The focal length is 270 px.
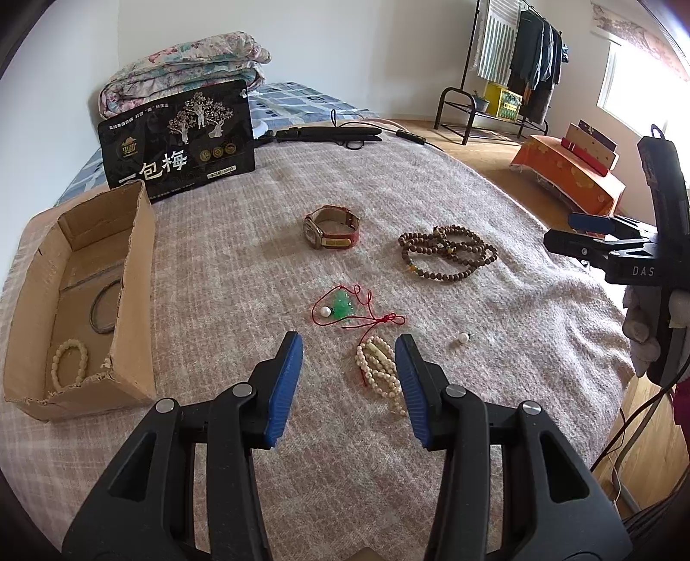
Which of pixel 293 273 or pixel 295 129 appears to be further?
pixel 295 129

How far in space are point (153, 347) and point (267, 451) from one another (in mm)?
130

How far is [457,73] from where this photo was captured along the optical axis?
5.513ft

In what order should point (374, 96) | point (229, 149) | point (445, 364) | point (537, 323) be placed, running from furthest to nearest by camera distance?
point (374, 96), point (229, 149), point (537, 323), point (445, 364)

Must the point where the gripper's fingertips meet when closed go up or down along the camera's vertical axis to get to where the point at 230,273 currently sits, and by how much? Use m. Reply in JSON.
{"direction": "up", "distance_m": 0.033}

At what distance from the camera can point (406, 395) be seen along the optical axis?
0.296 ft

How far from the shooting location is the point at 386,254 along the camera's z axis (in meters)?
0.271

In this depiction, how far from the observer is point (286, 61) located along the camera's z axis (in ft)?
3.952

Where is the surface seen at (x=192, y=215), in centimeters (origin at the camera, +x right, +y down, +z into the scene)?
(-19.7, -7.2, 29.5)

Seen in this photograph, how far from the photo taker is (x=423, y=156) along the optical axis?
472mm

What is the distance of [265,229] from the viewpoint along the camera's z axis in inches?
11.29

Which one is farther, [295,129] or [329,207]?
[295,129]

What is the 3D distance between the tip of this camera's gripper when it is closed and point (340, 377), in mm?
67

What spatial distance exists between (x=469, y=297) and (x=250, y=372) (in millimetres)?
210

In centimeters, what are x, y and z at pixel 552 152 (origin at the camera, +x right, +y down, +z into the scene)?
(122.2, -71.1, 109.7)

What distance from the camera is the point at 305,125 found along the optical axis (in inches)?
21.59

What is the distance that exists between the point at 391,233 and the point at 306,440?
0.742 ft

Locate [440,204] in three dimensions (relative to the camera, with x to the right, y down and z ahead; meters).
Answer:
(0.134, -0.096, 0.352)

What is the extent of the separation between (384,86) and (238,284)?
1.977 meters

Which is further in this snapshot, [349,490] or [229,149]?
[229,149]

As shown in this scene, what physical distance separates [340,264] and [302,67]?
1641mm

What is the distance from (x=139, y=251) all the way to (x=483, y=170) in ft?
5.298

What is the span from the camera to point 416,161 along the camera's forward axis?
45.0 centimetres

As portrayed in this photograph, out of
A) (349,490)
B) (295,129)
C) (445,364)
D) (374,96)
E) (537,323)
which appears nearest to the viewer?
(349,490)

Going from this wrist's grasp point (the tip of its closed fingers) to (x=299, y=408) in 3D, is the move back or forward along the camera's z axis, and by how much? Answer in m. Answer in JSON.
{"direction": "forward", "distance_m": 0.034}

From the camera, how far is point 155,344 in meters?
0.178

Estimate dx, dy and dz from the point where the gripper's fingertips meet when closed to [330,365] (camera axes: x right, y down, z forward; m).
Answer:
(-0.011, 0.034, 0.058)
